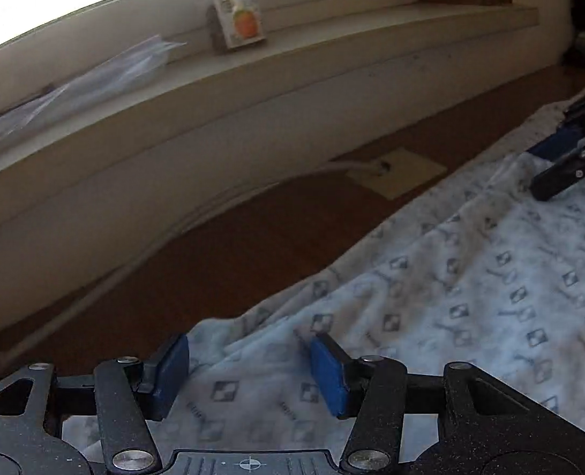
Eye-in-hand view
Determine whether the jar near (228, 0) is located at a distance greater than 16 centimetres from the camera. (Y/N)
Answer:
Y
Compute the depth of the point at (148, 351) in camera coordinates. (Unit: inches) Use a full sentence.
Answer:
The depth of the point at (148, 351) is 8.0 inches.
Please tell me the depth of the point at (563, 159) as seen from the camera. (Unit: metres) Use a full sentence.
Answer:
Measured from the camera, the point at (563, 159) is 0.225 metres away.
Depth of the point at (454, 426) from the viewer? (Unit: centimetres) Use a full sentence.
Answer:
The range from the camera to the point at (454, 426) is 6.8 centimetres.
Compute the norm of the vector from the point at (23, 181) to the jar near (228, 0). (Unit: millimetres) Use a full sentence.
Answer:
The distance from the point at (23, 181) to the jar near (228, 0) is 200 millimetres.
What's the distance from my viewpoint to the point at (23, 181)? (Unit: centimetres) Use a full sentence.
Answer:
The z-distance from the camera to the point at (23, 181) is 18.0 centimetres.
